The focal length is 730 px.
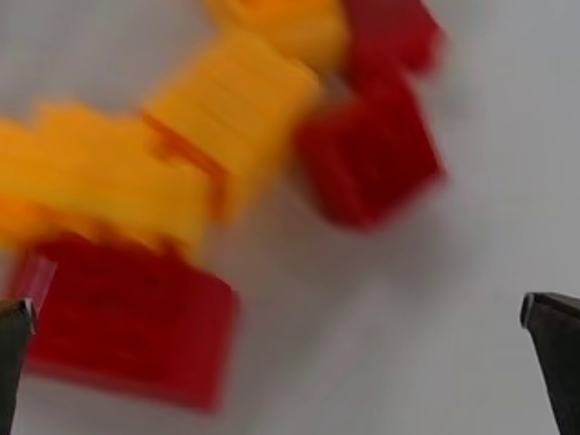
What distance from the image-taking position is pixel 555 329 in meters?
0.098

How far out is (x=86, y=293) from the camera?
0.162 m

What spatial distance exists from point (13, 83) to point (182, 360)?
0.098 metres

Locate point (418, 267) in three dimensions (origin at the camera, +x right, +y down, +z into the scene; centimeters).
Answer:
(3.5, 1.4, 20.1)

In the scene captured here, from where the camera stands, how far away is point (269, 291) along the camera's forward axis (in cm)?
18.9

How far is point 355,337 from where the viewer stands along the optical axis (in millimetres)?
189

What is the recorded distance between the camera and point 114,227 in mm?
160

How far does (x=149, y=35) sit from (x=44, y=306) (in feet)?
0.307

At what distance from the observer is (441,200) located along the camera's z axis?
0.697 feet

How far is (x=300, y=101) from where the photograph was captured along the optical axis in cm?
18.7

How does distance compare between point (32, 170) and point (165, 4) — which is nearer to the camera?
point (32, 170)

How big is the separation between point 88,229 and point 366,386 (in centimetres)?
8.0

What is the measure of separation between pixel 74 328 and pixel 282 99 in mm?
76

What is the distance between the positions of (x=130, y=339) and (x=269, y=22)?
9.7 cm

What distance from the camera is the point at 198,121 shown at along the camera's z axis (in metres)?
0.175

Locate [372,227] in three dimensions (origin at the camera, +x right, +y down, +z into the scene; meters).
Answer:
(0.022, 0.003, 0.198)

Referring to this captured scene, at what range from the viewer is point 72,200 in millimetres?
158

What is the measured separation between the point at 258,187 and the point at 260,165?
0.014 meters

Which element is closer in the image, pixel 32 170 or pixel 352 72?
pixel 32 170

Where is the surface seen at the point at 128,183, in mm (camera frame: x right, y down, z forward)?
(-37, -8, 163)

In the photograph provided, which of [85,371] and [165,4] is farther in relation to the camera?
[165,4]
